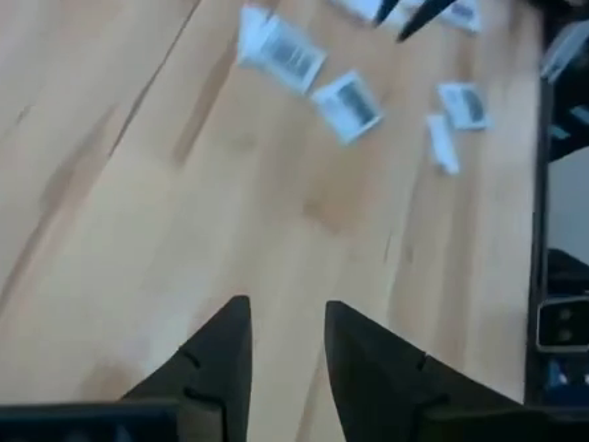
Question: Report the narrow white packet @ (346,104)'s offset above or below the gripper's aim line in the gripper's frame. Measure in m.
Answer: Viewed through the wrist-mounted camera, the narrow white packet @ (346,104) is displaced vertically from the gripper's boresight by 0.042 m up.

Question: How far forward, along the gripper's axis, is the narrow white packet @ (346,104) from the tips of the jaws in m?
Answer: Ignoring sideways offset, the narrow white packet @ (346,104) is ahead of the fingertips along the approach axis by 0.279 m.

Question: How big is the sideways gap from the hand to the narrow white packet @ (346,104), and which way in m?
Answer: Compared with the fingertips, the narrow white packet @ (346,104) sits off to the side by 0.066 m to the right.

